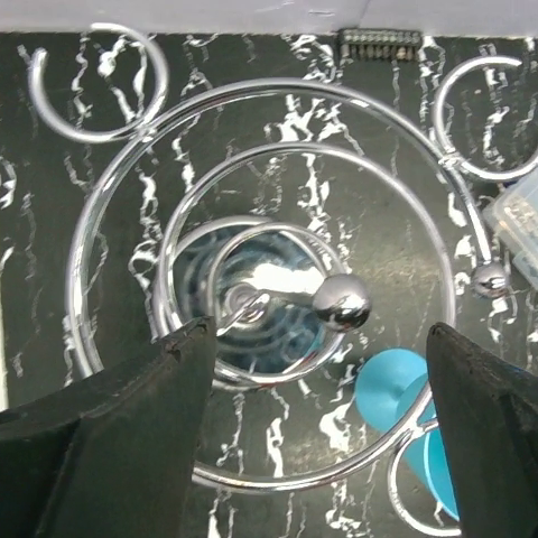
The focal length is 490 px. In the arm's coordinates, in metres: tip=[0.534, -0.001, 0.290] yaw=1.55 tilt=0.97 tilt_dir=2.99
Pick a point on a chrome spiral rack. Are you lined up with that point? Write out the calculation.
Chrome spiral rack: pixel (287, 325)
Where the gripper would land if lowered straight down: (260, 319)
Offset right in the picture: about 0.023 m
Offset up in the picture: about -0.006 m
Picture right, in the arm's axes = (cos(yaw), sin(yaw)) = (cos(1.55), sin(1.55)) = (0.021, 1.000)
Picture up, in the arm's axes = (-sin(yaw), cos(yaw)) = (-1.000, 0.021)
Move = offset right * picture right + offset up * picture up = 0.023 * (0.021, 1.000) + (-0.006) * (-1.000, 0.021) = (0.006, 0.023) m
New position = tip + move = (0.534, -0.001) + (0.006, 0.023) = (0.540, 0.022) m
Distance to move = sqrt(0.006^2 + 0.023^2) = 0.024 m
Lined up (within 0.02 m)? 0.024 >= 0.02, so no
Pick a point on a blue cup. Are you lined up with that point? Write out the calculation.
Blue cup: pixel (392, 374)
Where the gripper would land if lowered straight down: (260, 319)
Offset right in the picture: about 0.116 m
Offset up in the picture: about -0.049 m
Picture right, in the arm's axes = (cos(yaw), sin(yaw)) = (cos(1.55), sin(1.55)) = (0.021, 1.000)
Picture up, in the arm's axes = (-sin(yaw), cos(yaw)) = (-1.000, 0.021)
Move = offset right * picture right + offset up * picture up = 0.116 * (0.021, 1.000) + (-0.049) * (-1.000, 0.021) = (0.051, 0.115) m
New position = tip + move = (0.534, -0.001) + (0.051, 0.115) = (0.585, 0.114) m
Distance to move = sqrt(0.051^2 + 0.115^2) = 0.126 m
Lined up (within 0.02 m)? 0.126 >= 0.02, so no
